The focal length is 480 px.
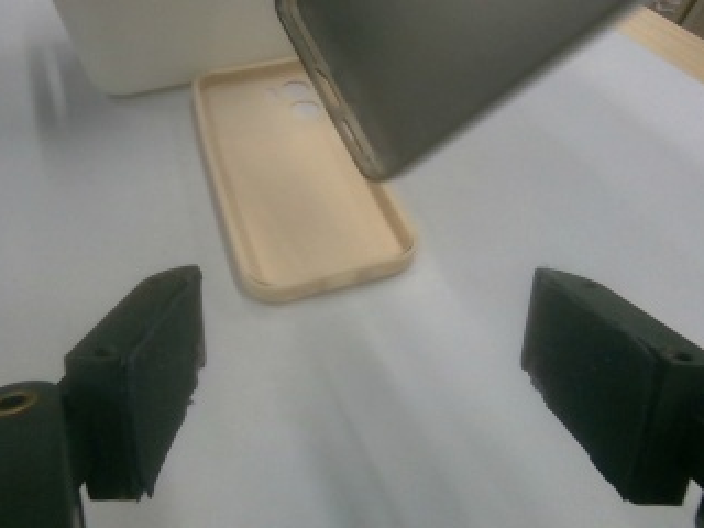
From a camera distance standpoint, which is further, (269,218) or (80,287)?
(269,218)

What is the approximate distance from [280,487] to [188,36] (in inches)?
9.43

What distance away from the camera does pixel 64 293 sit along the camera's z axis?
19.9 cm

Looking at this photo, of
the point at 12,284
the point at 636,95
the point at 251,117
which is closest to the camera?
the point at 12,284

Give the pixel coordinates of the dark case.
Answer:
[427,75]

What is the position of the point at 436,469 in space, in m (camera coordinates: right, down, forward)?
(0.030, 0.073, 0.171)

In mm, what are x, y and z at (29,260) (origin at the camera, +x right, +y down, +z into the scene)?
(-147, -2, 207)

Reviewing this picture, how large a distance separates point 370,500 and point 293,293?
0.280 ft

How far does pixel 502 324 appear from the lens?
0.208 metres

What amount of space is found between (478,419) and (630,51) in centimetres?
30.3

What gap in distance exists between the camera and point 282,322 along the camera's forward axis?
0.200m

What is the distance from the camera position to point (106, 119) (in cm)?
26.7

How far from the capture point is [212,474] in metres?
0.163

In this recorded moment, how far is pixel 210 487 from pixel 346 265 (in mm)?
106

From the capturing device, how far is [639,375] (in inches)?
2.91

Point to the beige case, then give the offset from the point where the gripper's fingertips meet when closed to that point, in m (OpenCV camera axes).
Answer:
[306, 188], offset (-0.025, -0.046, 0.133)

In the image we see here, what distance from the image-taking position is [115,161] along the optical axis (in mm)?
248

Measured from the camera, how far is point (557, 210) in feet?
0.823

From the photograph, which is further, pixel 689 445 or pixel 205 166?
pixel 205 166
